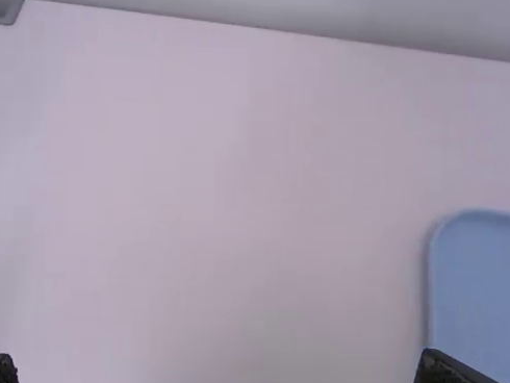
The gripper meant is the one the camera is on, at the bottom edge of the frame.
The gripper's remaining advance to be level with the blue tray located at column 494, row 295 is 5.3 inches.
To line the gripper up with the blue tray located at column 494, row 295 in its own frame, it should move 6.7 inches right and 2.9 inches down.
